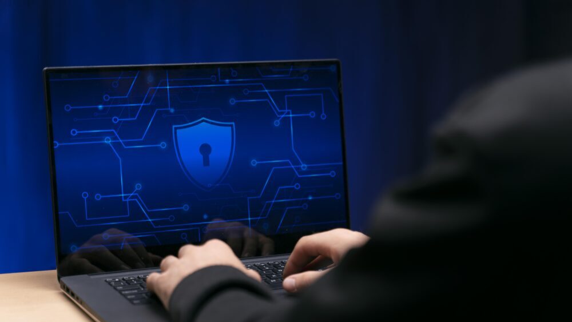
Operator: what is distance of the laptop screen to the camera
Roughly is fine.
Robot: 1141 mm
